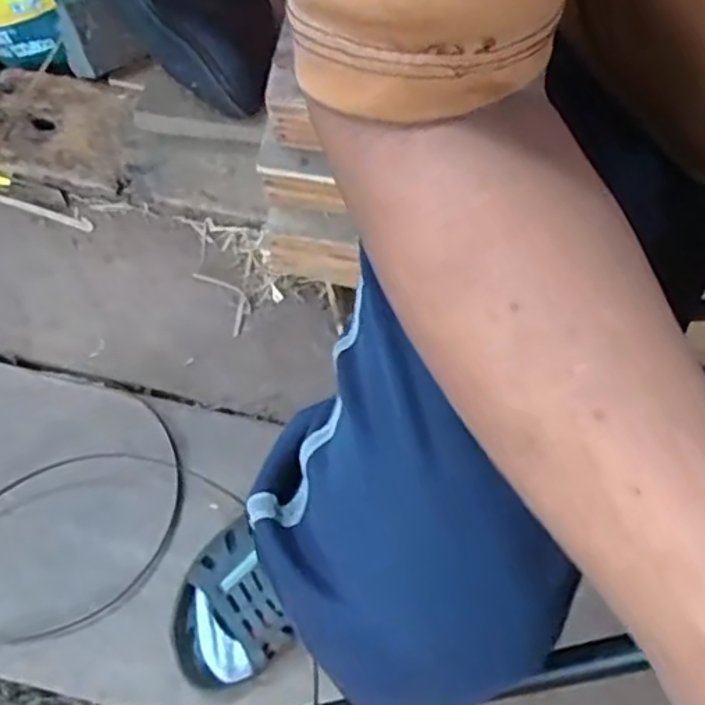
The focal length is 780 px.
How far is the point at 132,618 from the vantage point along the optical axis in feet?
2.283

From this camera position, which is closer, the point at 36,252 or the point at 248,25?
the point at 248,25

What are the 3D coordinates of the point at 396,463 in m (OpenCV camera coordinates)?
(0.016, 0.037, 0.280)

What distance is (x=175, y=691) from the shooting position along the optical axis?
686mm

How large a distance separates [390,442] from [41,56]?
80.6 cm

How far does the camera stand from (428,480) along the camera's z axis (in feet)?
0.895

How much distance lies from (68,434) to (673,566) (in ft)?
2.152

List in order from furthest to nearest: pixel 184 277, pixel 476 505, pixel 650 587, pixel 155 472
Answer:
pixel 184 277, pixel 155 472, pixel 476 505, pixel 650 587

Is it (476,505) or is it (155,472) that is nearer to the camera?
(476,505)

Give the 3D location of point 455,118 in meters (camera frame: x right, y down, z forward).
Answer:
(0.027, -0.062, 0.199)

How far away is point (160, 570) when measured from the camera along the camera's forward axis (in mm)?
703

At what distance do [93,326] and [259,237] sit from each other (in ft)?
0.630

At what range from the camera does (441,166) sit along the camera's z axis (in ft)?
0.642

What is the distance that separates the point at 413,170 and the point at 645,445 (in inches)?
3.45

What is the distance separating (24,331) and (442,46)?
2.341ft

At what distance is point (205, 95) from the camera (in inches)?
31.49

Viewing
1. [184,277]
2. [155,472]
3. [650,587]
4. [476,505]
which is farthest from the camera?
[184,277]

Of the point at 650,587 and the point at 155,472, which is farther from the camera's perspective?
the point at 155,472

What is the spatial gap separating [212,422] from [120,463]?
0.089 metres

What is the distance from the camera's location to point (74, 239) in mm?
832

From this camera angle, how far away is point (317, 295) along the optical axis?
2.661 feet

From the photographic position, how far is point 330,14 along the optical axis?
0.634ft

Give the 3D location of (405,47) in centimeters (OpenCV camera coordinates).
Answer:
(1.3, -7.7, 18.7)
